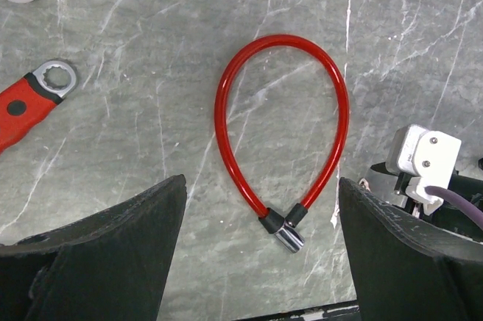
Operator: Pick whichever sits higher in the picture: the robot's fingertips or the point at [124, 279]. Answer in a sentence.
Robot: The robot's fingertips are higher in the picture.
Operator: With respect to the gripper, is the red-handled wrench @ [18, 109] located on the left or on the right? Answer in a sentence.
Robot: I'd say left.
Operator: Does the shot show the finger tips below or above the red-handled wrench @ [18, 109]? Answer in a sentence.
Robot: In the shot, the finger tips are below the red-handled wrench @ [18, 109].
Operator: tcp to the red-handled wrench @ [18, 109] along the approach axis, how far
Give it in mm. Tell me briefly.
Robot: Close to 109 mm.
